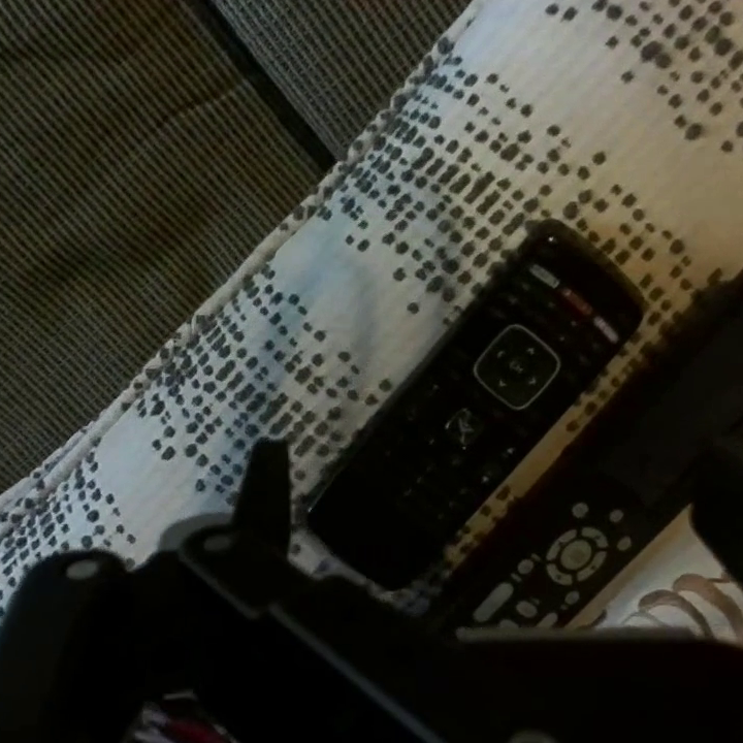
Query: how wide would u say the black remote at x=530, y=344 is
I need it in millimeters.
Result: 53 mm
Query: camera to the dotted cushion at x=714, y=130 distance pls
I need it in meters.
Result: 0.290 m
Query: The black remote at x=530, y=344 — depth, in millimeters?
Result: 277 mm
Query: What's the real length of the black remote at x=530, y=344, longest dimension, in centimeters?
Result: 15.0 cm
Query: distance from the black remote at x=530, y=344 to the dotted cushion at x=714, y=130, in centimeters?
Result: 11.1 cm
